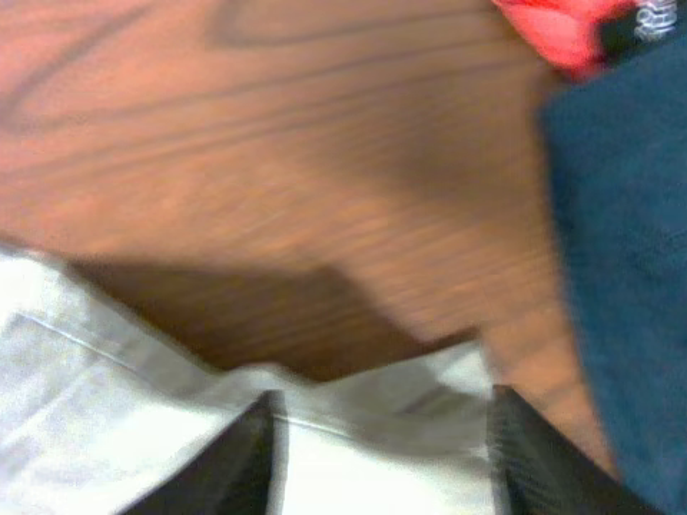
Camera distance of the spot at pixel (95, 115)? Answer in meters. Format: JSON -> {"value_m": 0.270}
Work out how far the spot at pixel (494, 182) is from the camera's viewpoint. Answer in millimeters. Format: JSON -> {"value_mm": 237}
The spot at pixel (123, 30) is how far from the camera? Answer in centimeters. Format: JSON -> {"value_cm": 27.3}
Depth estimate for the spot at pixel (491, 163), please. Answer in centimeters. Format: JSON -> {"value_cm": 23.9}
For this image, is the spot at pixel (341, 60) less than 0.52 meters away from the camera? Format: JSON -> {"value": true}
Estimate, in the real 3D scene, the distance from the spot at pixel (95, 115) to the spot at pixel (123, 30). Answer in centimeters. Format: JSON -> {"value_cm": 5.2}
